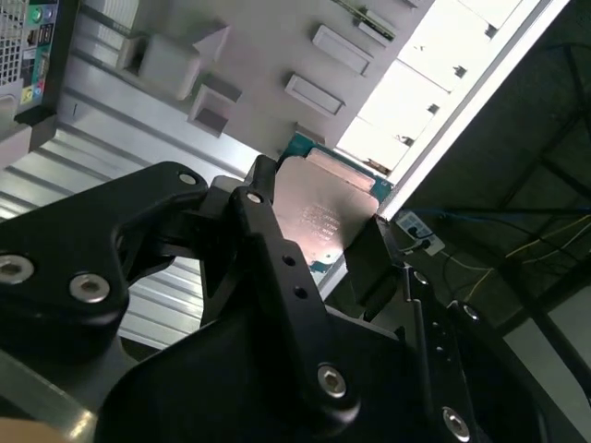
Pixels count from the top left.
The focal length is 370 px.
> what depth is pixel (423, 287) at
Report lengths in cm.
11.2 cm
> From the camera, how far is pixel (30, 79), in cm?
31.3 cm
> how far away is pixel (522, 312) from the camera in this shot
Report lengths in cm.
165.9 cm
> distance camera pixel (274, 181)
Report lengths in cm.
12.9 cm
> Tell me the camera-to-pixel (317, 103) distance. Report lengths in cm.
34.4 cm
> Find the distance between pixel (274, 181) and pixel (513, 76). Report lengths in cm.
125.6 cm
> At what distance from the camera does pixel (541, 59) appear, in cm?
107.5 cm
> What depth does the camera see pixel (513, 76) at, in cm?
110.0 cm
